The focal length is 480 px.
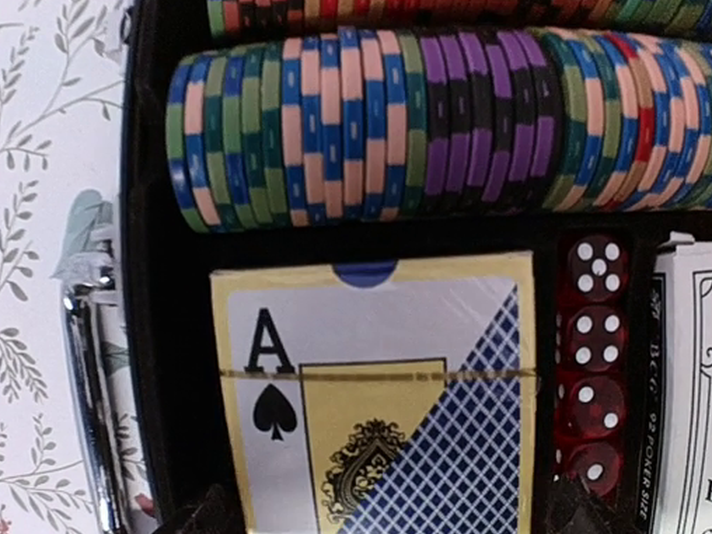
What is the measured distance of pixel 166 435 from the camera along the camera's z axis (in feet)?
0.286

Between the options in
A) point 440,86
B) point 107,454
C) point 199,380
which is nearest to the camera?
point 440,86

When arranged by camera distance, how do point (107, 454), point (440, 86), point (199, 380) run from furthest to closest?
1. point (107, 454)
2. point (199, 380)
3. point (440, 86)

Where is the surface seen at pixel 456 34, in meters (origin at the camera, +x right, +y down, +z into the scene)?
(0.018, -0.042, 0.079)

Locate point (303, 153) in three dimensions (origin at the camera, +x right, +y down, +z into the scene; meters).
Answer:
(-0.009, -0.019, 0.080)

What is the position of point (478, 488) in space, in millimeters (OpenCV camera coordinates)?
(25, 46, 90)

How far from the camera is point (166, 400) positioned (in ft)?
0.290

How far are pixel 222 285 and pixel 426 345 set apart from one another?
4.3 cm

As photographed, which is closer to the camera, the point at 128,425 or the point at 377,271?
the point at 377,271

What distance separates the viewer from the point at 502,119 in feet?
0.245

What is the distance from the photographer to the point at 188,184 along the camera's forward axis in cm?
8.3

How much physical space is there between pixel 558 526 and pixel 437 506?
28 millimetres

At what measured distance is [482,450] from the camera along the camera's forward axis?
0.294ft

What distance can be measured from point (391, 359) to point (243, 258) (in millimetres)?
38

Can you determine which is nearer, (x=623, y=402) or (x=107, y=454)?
(x=623, y=402)

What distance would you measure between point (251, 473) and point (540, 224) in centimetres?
8.1

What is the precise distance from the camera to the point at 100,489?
0.120m

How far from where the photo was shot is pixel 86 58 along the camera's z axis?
13.1 centimetres

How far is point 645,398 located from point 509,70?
83 millimetres

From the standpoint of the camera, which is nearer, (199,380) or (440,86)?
(440,86)

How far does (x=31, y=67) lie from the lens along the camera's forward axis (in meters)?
0.133

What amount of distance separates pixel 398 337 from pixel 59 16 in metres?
0.160

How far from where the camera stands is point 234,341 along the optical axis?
9.5 centimetres
